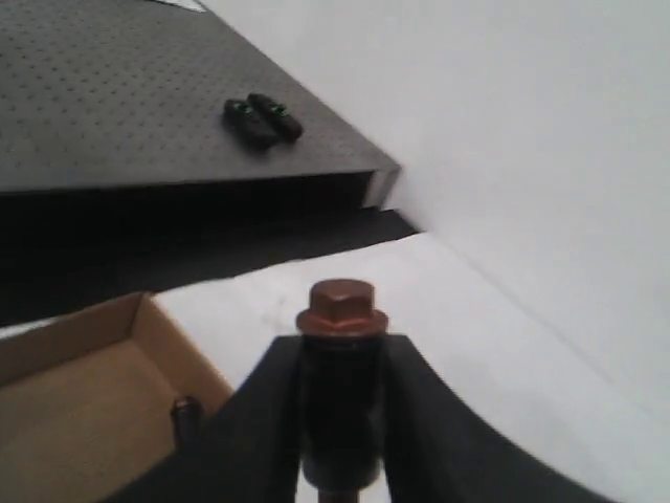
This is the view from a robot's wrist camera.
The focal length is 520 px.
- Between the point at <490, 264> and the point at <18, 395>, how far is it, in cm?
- 57.5 cm.
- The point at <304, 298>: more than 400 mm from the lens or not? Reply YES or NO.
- YES.
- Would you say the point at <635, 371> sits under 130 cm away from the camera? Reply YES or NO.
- YES.
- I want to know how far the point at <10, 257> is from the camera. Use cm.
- 49.1 cm.
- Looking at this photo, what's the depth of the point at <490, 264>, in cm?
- 73.2 cm.
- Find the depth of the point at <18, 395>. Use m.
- 0.381 m.
